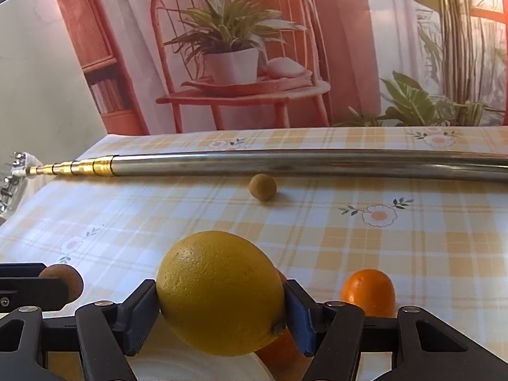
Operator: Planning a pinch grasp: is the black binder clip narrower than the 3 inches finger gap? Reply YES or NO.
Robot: I can't answer that: there isn't a black binder clip in the photo.
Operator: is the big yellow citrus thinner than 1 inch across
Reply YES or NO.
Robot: NO
